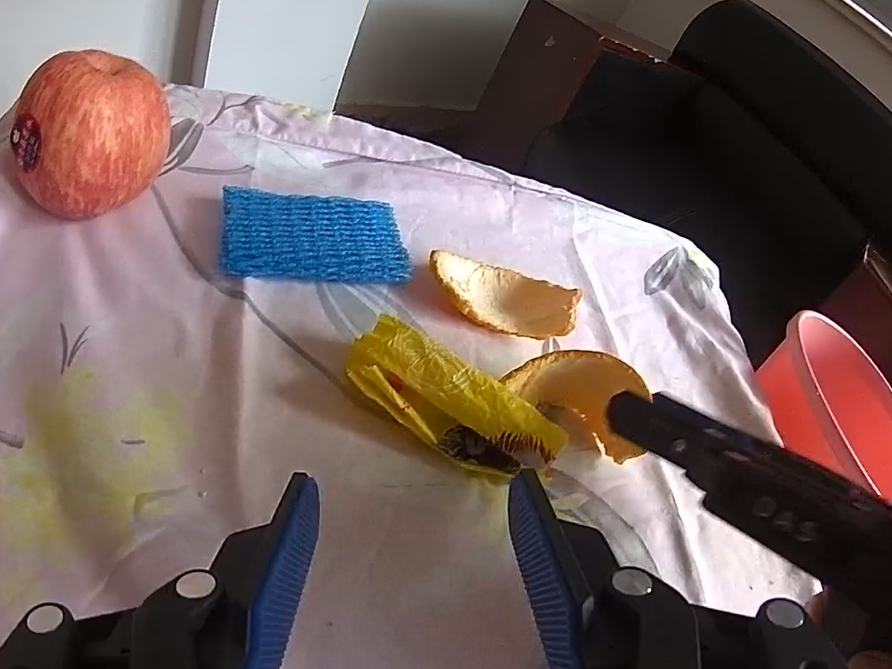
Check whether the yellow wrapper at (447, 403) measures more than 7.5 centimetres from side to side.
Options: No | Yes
No
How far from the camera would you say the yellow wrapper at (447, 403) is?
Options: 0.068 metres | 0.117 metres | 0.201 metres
0.201 metres
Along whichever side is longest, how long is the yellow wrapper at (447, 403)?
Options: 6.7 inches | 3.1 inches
3.1 inches
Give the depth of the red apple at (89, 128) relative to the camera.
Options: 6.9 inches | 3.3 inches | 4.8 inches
6.9 inches
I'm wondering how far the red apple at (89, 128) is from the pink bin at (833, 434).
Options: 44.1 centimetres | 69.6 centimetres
44.1 centimetres
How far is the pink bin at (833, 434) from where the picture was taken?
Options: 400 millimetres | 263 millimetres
263 millimetres
